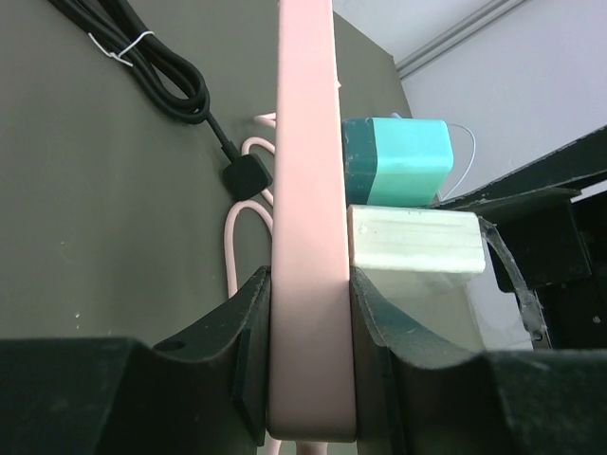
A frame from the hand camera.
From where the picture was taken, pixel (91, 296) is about 0.227 meters away.
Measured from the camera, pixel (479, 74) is 0.743 meters away.
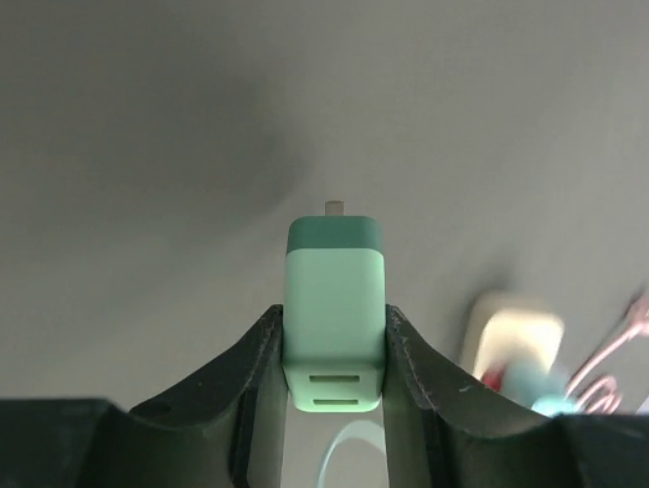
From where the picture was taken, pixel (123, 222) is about 0.149 meters away.
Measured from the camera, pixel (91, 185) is 0.138 meters away.
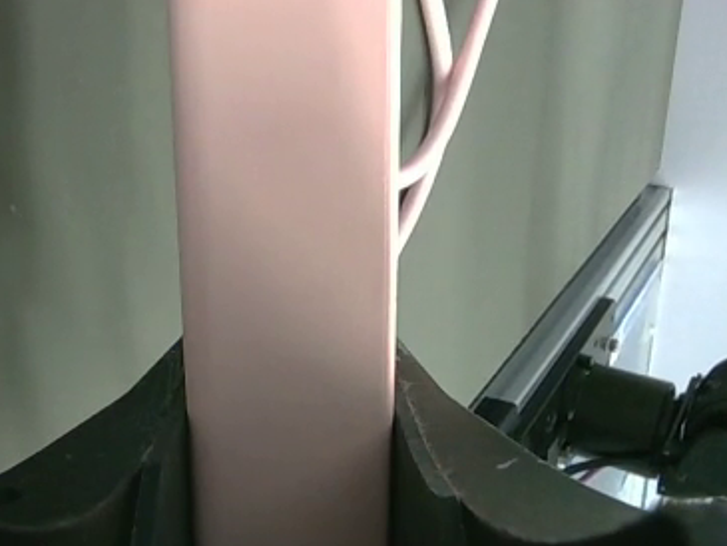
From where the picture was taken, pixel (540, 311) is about 0.476 meters away.
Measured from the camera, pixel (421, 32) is 0.265 meters away.
